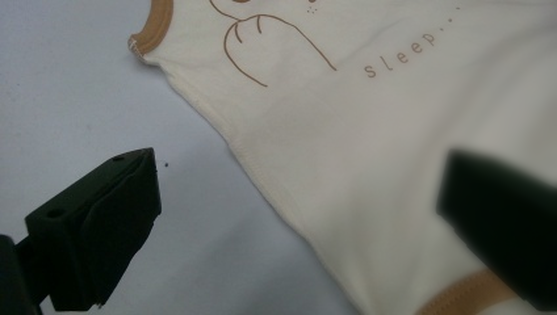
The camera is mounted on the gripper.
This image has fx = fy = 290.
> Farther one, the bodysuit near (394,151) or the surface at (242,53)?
It would be the surface at (242,53).
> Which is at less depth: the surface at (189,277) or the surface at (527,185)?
The surface at (527,185) is nearer.
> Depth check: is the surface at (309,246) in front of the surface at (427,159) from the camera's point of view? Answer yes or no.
yes
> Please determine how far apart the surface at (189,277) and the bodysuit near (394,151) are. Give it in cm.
That's roughly 11.9 centimeters.
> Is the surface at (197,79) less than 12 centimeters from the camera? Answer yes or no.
no
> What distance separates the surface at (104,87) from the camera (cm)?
About 15.9 centimeters from the camera.
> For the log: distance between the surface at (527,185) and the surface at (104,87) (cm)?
The distance is about 18.7 centimeters.
